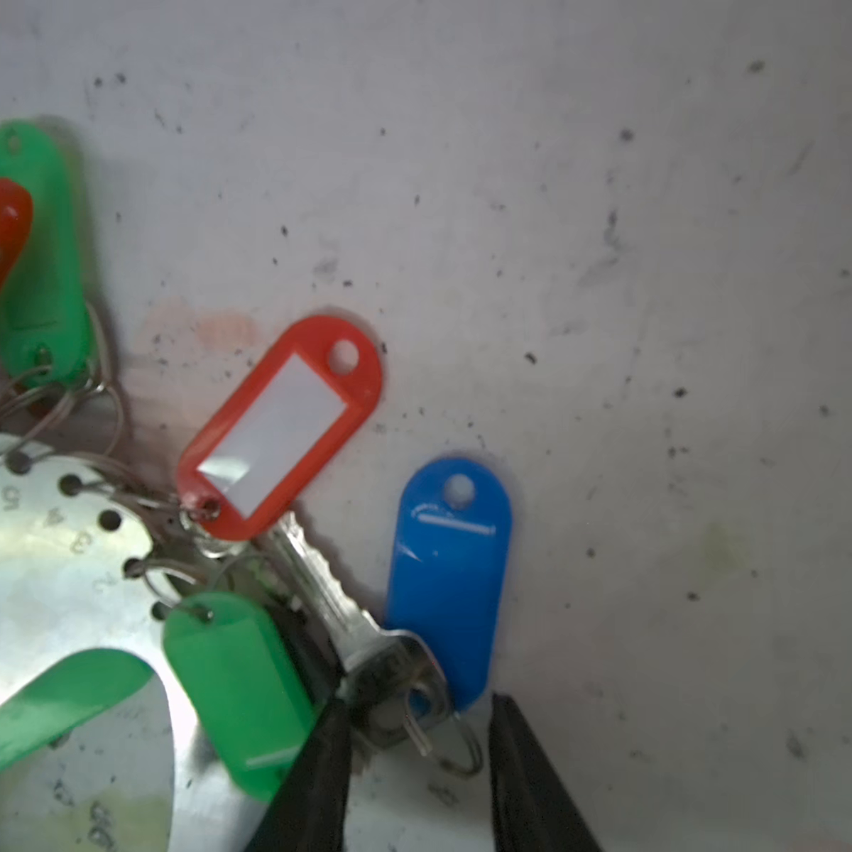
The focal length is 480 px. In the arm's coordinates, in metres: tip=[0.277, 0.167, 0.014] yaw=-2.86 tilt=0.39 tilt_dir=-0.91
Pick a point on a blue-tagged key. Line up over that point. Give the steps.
Blue-tagged key: pixel (454, 527)
Going straight down, the gripper lands at: (415, 712)
Gap right in the picture: about 0.007 m
Gap up in the picture: about 0.036 m
Picture right, in the arm's axes = (cos(yaw), sin(yaw)) = (cos(-2.86), sin(-2.86)) = (-0.961, -0.278)
Picture up, in the arm's axes = (-sin(yaw), cos(yaw)) = (0.278, -0.961)
Move = gap right * picture right + gap up * picture up = 0.007 * (-0.961, -0.278) + 0.036 * (0.278, -0.961) = (0.003, -0.037) m
Goal = tip + move = (0.277, 0.167) + (0.003, -0.037) = (0.280, 0.130) m
Distance to move = sqrt(0.003^2 + (-0.037)^2) = 0.037 m
Lined up already (within 0.02 m)? 0.037 >= 0.02, so no
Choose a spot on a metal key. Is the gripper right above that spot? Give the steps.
Metal key: pixel (387, 661)
Going straight down, the gripper lands at: (415, 712)
Gap right in the picture: about -0.006 m
Gap up in the picture: about 0.010 m
Picture right, in the arm's axes = (cos(yaw), sin(yaw)) = (cos(-2.86), sin(-2.86)) = (-0.961, -0.278)
Picture up, in the arm's axes = (-sin(yaw), cos(yaw)) = (0.278, -0.961)
Move = gap right * picture right + gap up * picture up = -0.006 * (-0.961, -0.278) + 0.010 * (0.278, -0.961) = (0.009, -0.008) m
Goal = tip + move = (0.277, 0.167) + (0.009, -0.008) = (0.286, 0.159) m
Distance to move = sqrt(0.009^2 + (-0.008)^2) = 0.012 m
Lined up (within 0.02 m)? 0.012 < 0.02, so yes
